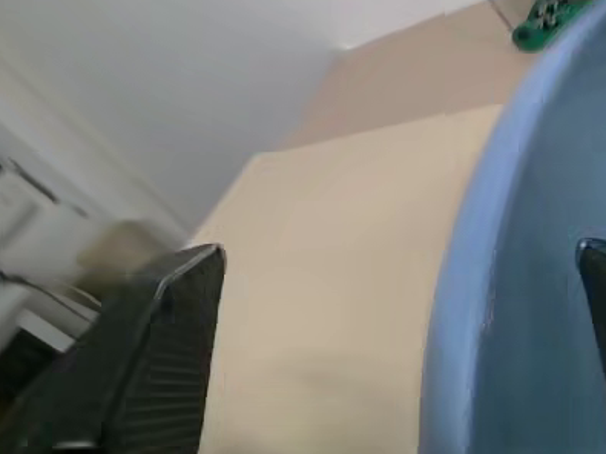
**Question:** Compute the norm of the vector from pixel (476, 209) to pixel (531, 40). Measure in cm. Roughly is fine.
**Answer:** approx. 49 cm

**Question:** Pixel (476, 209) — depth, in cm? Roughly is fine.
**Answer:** approx. 9 cm

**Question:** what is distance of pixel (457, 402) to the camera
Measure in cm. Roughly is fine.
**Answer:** approx. 8 cm

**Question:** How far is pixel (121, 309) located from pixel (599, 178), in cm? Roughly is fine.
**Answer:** approx. 10 cm

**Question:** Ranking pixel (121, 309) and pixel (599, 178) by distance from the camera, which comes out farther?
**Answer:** pixel (599, 178)

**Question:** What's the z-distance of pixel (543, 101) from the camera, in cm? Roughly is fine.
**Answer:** approx. 10 cm

